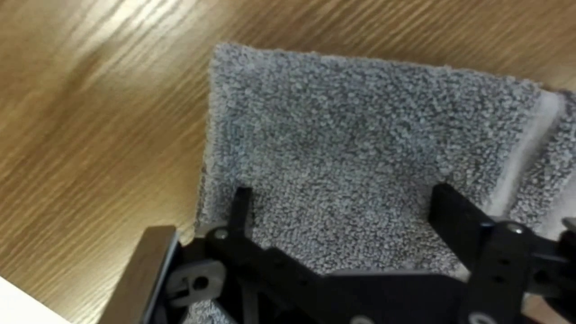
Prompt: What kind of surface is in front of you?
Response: It is a brown surface with a wood grain and a bit of shine.

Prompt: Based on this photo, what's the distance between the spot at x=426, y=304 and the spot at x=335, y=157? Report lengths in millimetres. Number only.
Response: 82

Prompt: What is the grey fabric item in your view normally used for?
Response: It looks like a towel, which is normally used for drying or wiping things.

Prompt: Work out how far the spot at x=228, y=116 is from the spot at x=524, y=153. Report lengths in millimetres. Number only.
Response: 137

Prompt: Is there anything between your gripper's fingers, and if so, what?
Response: Grey, towel-like fabric

